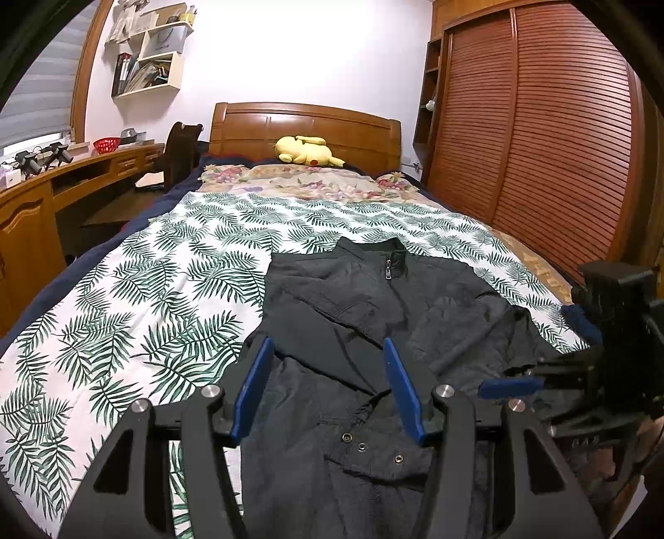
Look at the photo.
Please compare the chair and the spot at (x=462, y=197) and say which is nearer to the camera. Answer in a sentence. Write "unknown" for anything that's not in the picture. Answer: The chair sits closer.
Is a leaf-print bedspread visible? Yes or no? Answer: yes
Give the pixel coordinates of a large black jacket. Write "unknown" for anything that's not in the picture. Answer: (x=374, y=315)
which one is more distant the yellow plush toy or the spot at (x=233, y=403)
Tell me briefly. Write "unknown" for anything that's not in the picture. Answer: The yellow plush toy, by depth.
